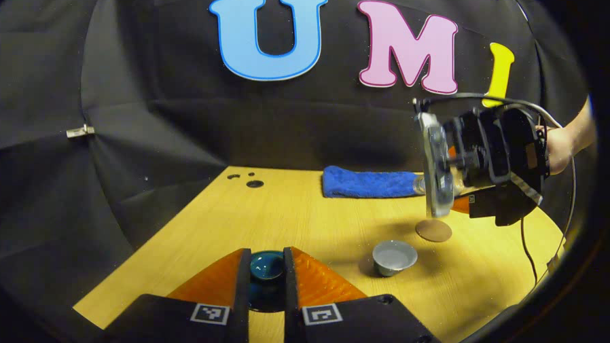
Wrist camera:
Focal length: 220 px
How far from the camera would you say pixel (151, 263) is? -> 28.3 centimetres
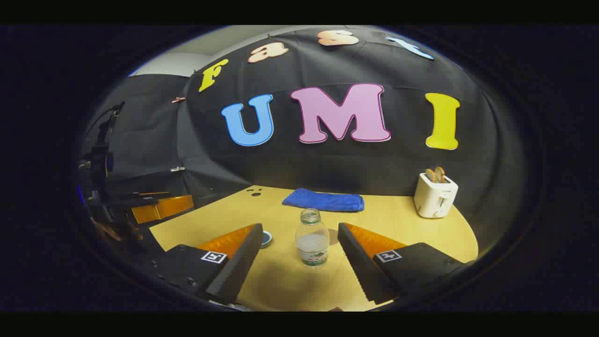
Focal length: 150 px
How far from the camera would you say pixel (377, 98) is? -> 44.4 centimetres
